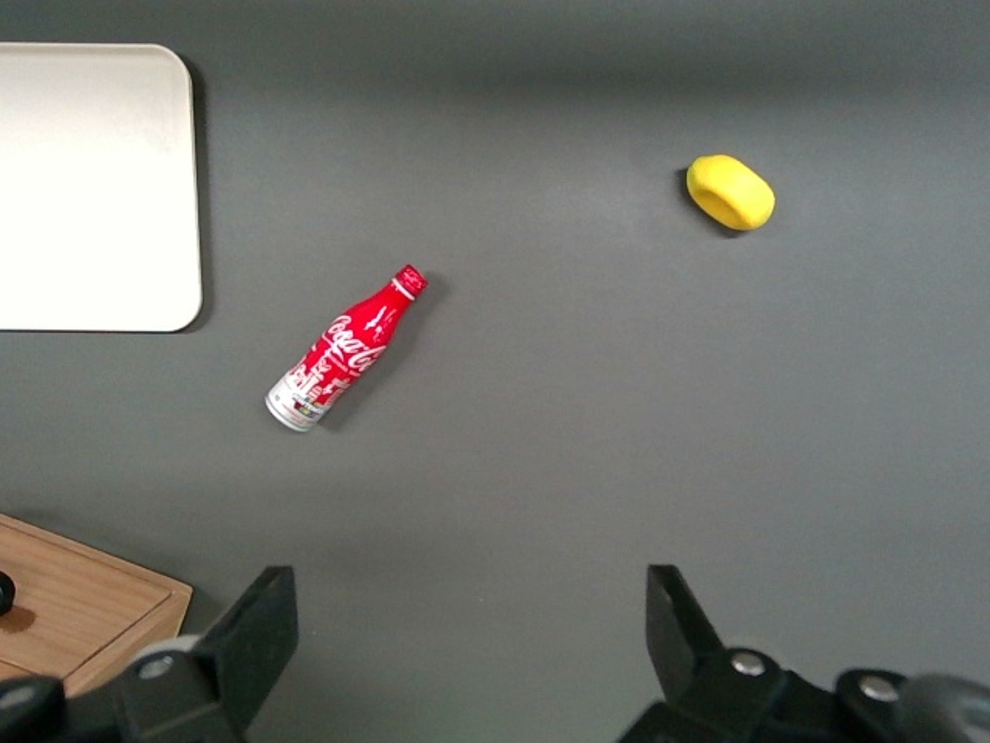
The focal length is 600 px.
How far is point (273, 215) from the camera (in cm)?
58.5
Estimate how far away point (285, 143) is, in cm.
57.7
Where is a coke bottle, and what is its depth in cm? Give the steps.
Position in the image: (351, 344)
Endpoints: (279, 420), (420, 272)
Size in the image = sqrt((420 - 279)**2 + (420 - 272)**2) = 204 px
Actual size ~ 19.2 cm
Depth = focal length * actual size / size in the image = 600 * 19.2 / 204 = 56.5 cm
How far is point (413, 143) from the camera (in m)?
0.577
